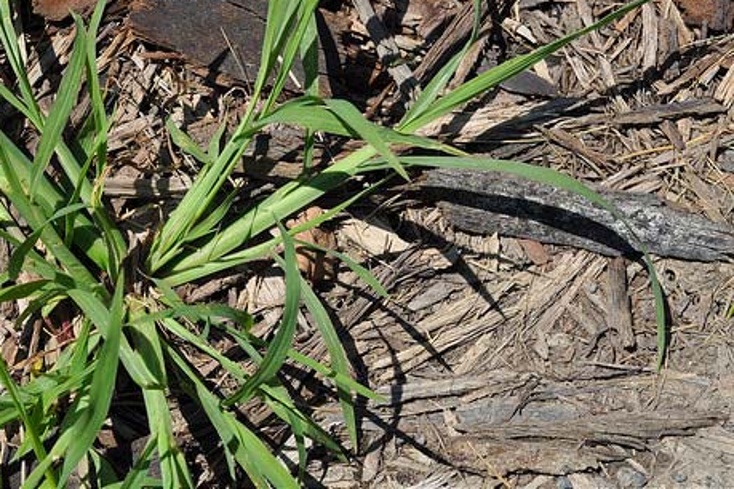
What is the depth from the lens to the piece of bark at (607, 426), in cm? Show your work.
Edges: (465, 430), (720, 423)
True size across the view ~ 9.7 cm
Size in the image = sqrt((720 - 465)**2 + (430 - 423)**2) = 255 px
Focal length ~ 3100 px
Distance from the camera = focal length * true size / size in the image = 3100 * 9.7 / 255 = 117.9 cm
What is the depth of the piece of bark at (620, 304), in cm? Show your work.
Edges: (612, 259), (623, 349)
True size across the view ~ 3.5 cm
Size in the image = sqrt((623 - 612)**2 + (349 - 259)**2) = 91 px
Distance from the camera = focal length * true size / size in the image = 3100 * 3.5 / 91 = 119.2 cm
